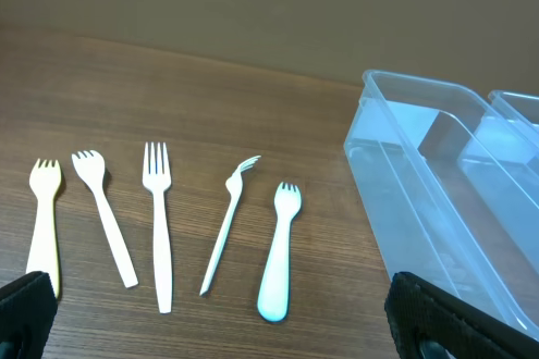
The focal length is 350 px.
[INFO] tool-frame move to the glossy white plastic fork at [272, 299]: 37 millimeters right / 132 millimeters down / 119 millimeters forward.
